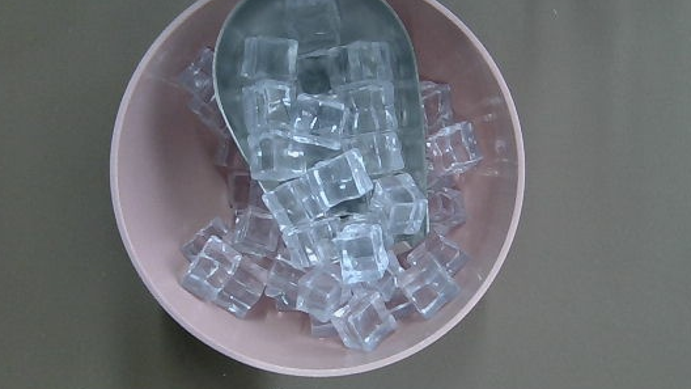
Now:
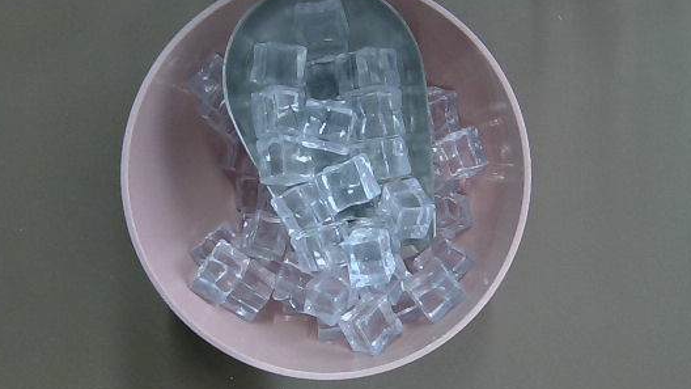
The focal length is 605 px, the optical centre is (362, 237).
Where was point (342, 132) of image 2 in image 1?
[333, 127]
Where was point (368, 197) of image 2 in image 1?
[360, 192]
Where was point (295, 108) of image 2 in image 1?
[286, 102]
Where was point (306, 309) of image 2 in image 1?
[299, 306]
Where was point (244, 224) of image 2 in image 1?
[235, 220]
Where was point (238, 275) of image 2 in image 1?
[230, 272]
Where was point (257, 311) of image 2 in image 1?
[249, 307]
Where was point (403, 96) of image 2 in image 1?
[396, 90]
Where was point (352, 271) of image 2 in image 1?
[344, 267]
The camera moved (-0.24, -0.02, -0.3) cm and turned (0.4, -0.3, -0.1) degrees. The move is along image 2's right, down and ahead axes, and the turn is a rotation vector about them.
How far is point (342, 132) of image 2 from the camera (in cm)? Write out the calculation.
Same point in image 1: (333, 127)
Lens distortion: small
Without the rotation = (333, 127) rotated by (-0.4, 0.3, 0.1) degrees = (336, 131)
Parallax in x = 336 - 342 = -6 px, too small to triangulate
Depth by eye ≈ 30.3 cm
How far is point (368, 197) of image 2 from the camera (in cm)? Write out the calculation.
Same point in image 1: (360, 192)
Lens distortion: small
Without the rotation = (360, 192) rotated by (-0.4, 0.3, 0.1) degrees = (363, 196)
Parallax in x = 363 - 368 = -5 px, too small to triangulate
Depth by eye ≈ 29.6 cm
